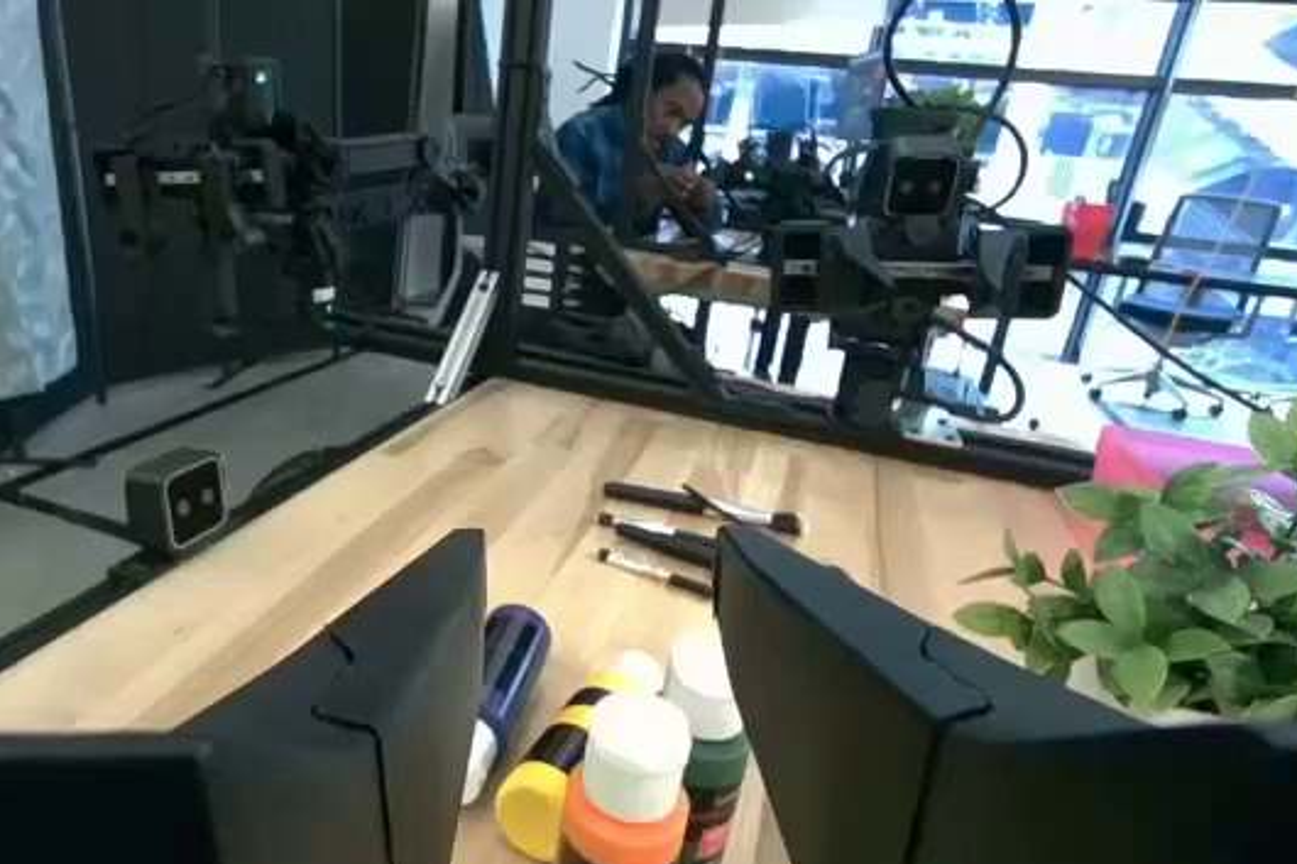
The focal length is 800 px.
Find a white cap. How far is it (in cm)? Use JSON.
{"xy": [639, 745], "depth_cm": 20.1}
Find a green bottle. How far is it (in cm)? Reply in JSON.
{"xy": [696, 681], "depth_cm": 23.1}
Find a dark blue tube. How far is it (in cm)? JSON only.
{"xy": [515, 625], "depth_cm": 36.1}
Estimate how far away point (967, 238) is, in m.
0.548
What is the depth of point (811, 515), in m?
0.580
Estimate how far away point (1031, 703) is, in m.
0.060
